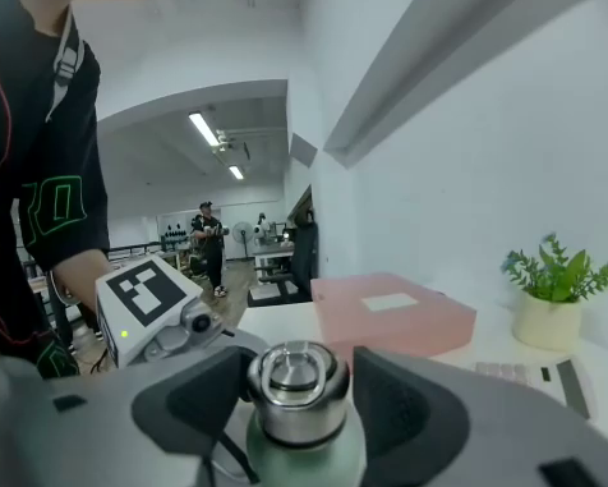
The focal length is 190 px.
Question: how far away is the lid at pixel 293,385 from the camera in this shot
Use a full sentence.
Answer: Seen from the camera, the lid at pixel 293,385 lies at a depth of 77 mm.

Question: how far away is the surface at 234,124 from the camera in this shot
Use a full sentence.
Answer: Seen from the camera, the surface at 234,124 lies at a depth of 3096 mm.

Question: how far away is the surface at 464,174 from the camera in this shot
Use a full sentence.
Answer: Seen from the camera, the surface at 464,174 lies at a depth of 422 mm.

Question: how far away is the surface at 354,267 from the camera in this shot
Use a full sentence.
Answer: Seen from the camera, the surface at 354,267 lies at a depth of 1248 mm.

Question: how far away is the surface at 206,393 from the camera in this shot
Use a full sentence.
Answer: Seen from the camera, the surface at 206,393 lies at a depth of 60 mm.

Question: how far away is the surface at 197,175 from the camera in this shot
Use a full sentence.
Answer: Seen from the camera, the surface at 197,175 lies at a depth of 4278 mm.

